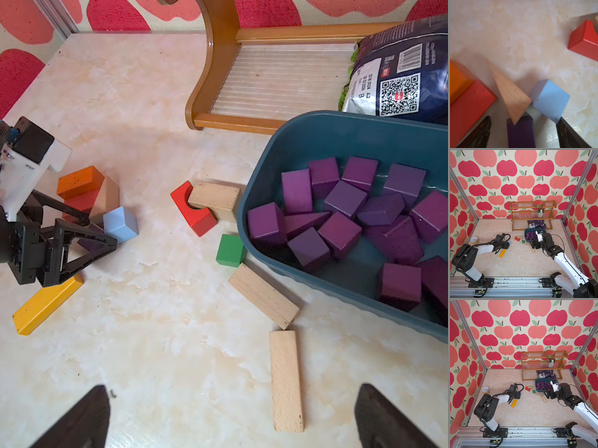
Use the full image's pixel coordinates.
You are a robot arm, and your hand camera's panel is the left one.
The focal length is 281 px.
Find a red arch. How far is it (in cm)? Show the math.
Location: (193, 213)
Opposite edges: (178, 187), (208, 230)
Apparent size = √((208 - 178)² + (230 - 187)²) = 52 px
Real size ≈ 6.3 cm
Depth = focal length × real size / apparent size = 281 × 6.3 / 52 = 34.0 cm
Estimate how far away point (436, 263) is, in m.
0.254
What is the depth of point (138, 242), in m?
0.369
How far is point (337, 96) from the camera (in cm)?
37.4
